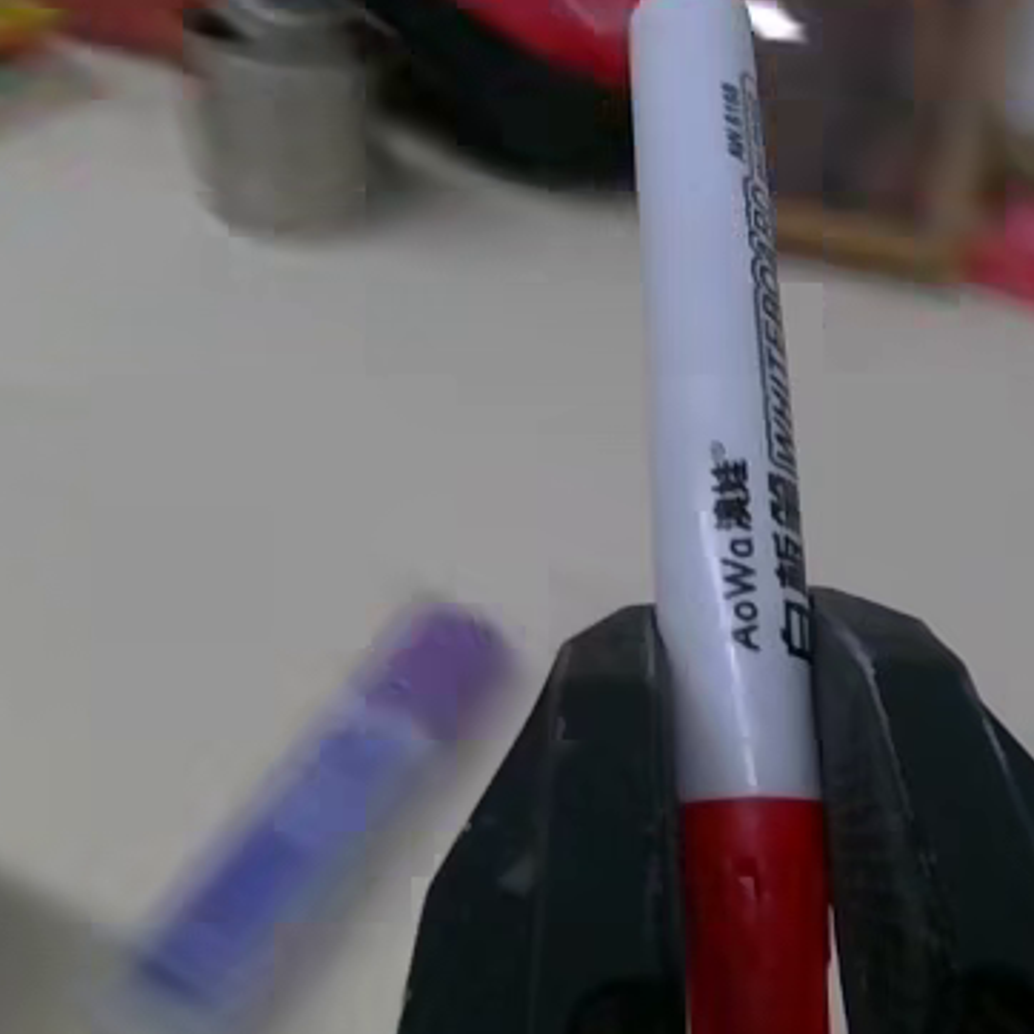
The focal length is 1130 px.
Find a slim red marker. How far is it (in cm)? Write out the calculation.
Position in the image: (726, 461)
Opposite edges: (655, 575), (803, 565)
Size in the image = √((803 - 655)² + (575 - 565)²) = 148 px
Real size ≈ 1.3 cm
Distance from the camera = focal length · real size / size in the image = 1130 · 1.3 / 148 = 9.9 cm
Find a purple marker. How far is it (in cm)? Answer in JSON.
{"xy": [192, 998], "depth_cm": 20.9}
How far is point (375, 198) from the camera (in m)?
0.490
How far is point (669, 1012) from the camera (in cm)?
6.1
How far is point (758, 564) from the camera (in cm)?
9.7
